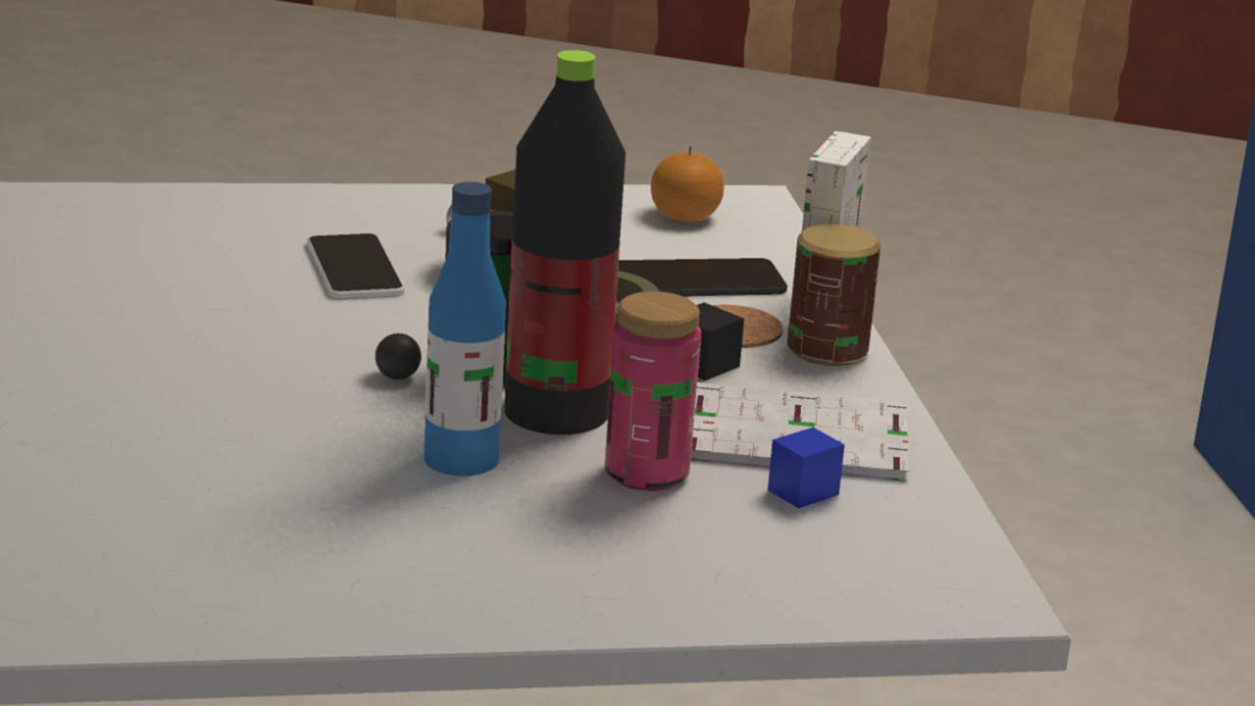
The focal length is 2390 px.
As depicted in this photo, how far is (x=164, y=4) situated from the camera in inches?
221.63

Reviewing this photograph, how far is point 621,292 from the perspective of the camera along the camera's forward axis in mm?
2235

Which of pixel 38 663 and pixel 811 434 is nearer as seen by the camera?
pixel 38 663

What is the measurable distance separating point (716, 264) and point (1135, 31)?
3090mm

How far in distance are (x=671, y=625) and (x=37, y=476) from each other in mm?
518

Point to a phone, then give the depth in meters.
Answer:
(355, 266), 2.257 meters

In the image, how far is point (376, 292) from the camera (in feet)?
7.242

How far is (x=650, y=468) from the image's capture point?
73.76 inches

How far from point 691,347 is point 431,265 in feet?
1.682

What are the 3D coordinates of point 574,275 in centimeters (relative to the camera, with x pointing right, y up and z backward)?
(-4.3, 6.2, -191.4)

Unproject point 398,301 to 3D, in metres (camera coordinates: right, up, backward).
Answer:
(-0.211, 0.048, -2.206)

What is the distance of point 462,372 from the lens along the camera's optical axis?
185.5 centimetres

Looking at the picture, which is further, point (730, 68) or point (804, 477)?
point (730, 68)

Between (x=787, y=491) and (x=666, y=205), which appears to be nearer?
(x=787, y=491)

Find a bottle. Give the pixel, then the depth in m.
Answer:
(565, 258), 1.907 m

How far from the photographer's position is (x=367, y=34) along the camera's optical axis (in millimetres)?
5508

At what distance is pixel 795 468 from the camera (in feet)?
6.133

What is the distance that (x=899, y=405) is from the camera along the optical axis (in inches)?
80.43

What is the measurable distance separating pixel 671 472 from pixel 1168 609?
1.579 meters
